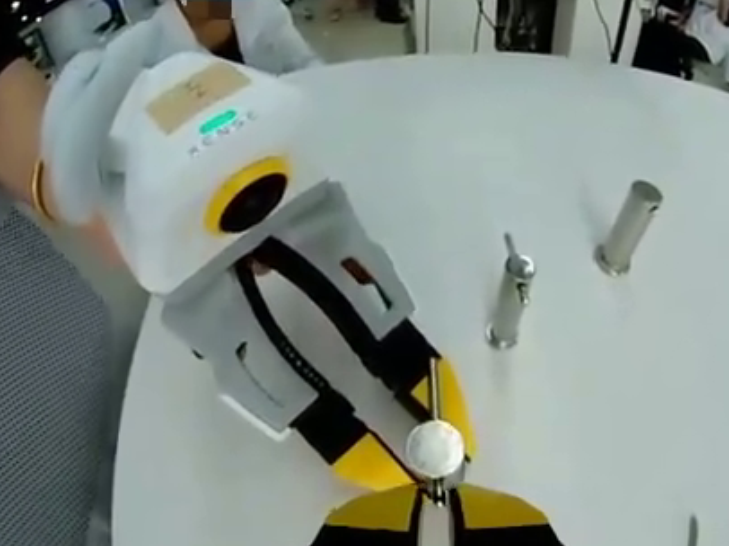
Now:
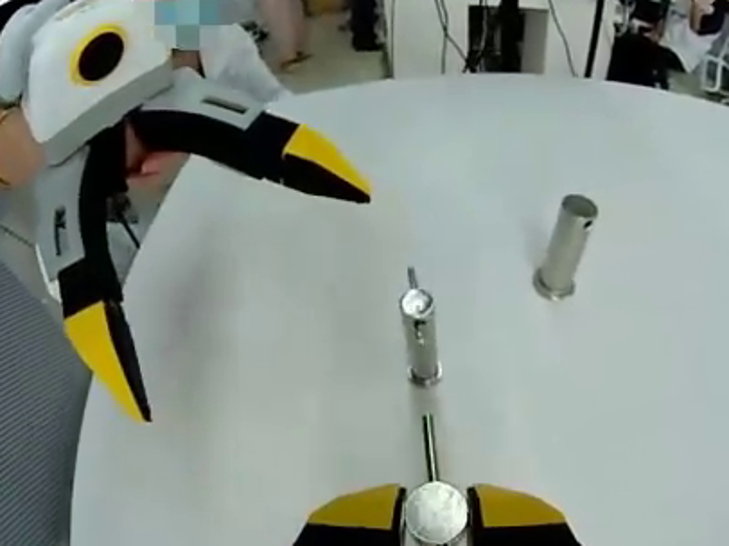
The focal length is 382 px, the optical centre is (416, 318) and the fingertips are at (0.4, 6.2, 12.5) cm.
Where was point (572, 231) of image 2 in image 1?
[638, 213]
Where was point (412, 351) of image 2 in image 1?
[497, 313]
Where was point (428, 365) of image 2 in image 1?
[507, 328]
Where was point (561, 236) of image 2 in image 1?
[626, 217]
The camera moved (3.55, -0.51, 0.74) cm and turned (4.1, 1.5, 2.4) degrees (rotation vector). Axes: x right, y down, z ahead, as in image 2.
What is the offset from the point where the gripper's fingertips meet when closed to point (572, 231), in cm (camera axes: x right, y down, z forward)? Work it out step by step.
Same point in image 1: (638, 213)
Lens distortion: too large to triangulate
Depth by eye ≈ 17.7 cm
Right of the camera ≈ 7.9 cm
Down from the camera ≈ -4.4 cm
From the fingertips = (right, down, depth) − fingertips = (7.9, -4.4, 17.7) − (0.4, 6.2, 12.5) = (7.5, -10.6, 5.2) cm
Between the fingers? no
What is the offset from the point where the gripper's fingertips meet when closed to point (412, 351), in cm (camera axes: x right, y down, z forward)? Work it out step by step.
Same point in image 1: (497, 313)
Lens distortion: small
Corrected for the turn = (497, 313) rotated by (-4.1, -1.5, -2.4) degrees = (487, 337)
Parallax in x = 487 − 412 = 75 px
Pixels from centre = 487 − 416 = 71 px
Depth = (focal length × move right − pixels from centre × move ahead) / parallax = (382 × 3.55 − 71 × 0.74) / 75 = (1356.1 − 52.54) / 75 = 1303.56 / 75 = 17.4 cm
Right of the camera = (x − centre x) × depth / focal length = (412 − 416) × 17.4 / 382 = -0.2 cm
Down from the camera = (y − centre y) × depth / focal length = (351 − 318) × 17.4 / 382 = 1.5 cm
From the fingertips = (right, down, depth) − fingertips = (-0.2, 1.5, 17.4) − (0.4, 6.2, 12.5) = (-0.6, -4.7, 4.9) cm
Between the fingers? no
